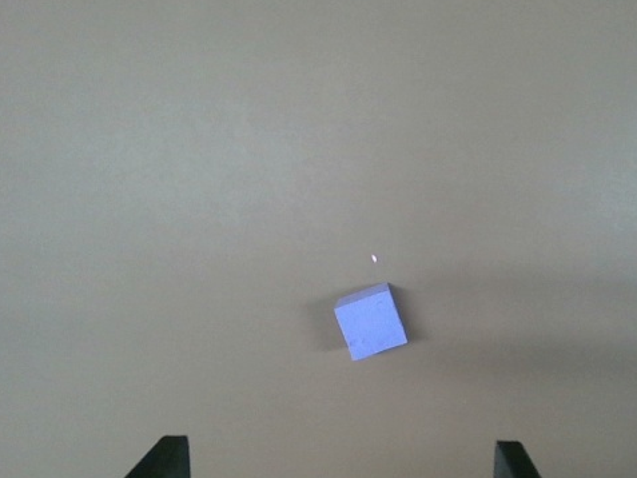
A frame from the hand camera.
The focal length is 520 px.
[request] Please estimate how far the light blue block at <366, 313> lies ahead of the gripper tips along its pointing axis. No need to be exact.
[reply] 38 cm.
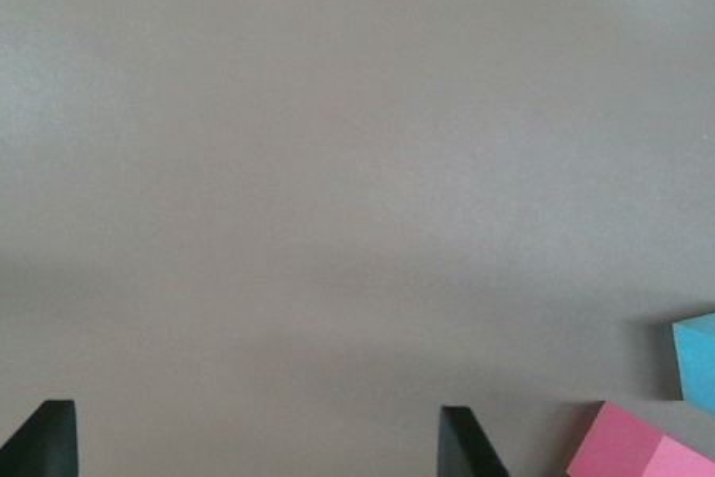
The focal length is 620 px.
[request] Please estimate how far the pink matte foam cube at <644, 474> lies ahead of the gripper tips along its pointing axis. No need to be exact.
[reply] 20 cm.
